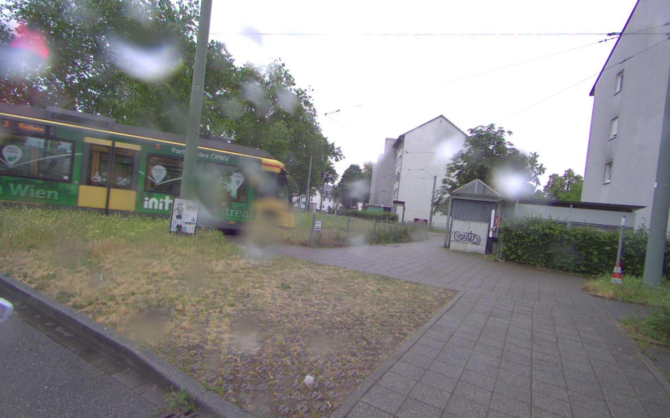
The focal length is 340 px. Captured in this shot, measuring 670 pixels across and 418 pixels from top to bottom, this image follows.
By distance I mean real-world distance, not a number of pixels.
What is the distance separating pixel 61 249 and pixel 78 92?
29.9 meters

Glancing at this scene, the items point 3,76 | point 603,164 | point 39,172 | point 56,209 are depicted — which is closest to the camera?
point 56,209

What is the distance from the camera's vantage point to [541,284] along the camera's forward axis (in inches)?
351

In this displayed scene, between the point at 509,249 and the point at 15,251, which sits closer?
the point at 15,251

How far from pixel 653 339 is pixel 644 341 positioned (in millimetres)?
226

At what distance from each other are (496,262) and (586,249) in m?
2.74

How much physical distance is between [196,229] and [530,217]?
11.8 m

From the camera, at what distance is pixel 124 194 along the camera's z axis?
1117 cm

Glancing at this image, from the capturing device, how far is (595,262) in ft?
36.3

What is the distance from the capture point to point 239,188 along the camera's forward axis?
14.6 meters

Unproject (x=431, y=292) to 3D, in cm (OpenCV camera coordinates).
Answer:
(190, 141, 685)

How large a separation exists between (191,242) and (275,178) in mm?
5441

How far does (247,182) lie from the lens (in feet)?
42.0

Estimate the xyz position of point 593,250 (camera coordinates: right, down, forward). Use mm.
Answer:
(8342, 1012, 11178)

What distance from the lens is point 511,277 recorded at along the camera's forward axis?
9435 mm

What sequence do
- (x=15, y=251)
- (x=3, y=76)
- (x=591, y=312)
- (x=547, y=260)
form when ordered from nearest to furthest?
(x=15, y=251) → (x=591, y=312) → (x=547, y=260) → (x=3, y=76)

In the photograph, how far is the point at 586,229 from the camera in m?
11.3

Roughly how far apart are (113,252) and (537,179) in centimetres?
7305

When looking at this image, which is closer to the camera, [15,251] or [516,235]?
[15,251]

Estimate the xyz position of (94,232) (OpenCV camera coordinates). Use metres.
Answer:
(-5.35, 0.30, 7.61)

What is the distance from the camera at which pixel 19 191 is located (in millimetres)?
10070

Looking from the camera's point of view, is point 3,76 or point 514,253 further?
point 3,76

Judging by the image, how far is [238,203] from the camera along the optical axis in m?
12.6
